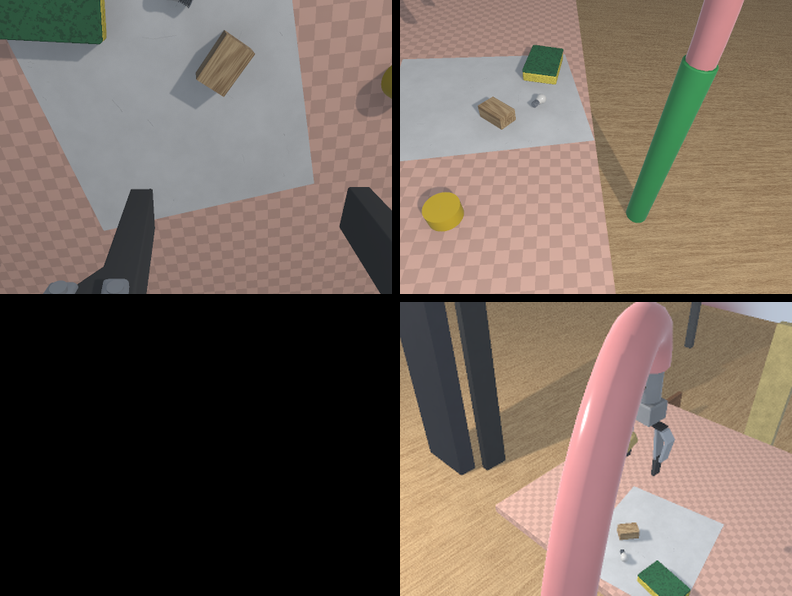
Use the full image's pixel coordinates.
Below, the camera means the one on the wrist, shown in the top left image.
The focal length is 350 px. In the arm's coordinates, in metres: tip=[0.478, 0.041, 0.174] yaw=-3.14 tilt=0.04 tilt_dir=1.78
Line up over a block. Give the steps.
Block: at (224, 64)
Going straight down, the gripper lands at: (211, 65)
Gap right in the image ≈ 0.013 m
Gap up in the image ≈ 0.001 m
Image right, in the arm's axes = (cos(yaw), sin(yaw)) = (cos(-3.14), sin(-3.14)) = (-1.000, -0.002)
Image up, in the arm's axes = (-sin(yaw), cos(yaw)) = (0.002, -1.000)
Move = gap right · image right + gap up · image up = 0.013 · (-1.000, -0.002) + 0.001 · (0.002, -1.000) = (-0.013, -0.001) m
New position = tip + move = (0.478, 0.041) + (-0.013, -0.001) = (0.465, 0.040) m
Length of the move = √((-0.013)² + (-0.001)²) = 0.013 m
Lined up already (within 0.02 m)? 0.013 < 0.02, so yes
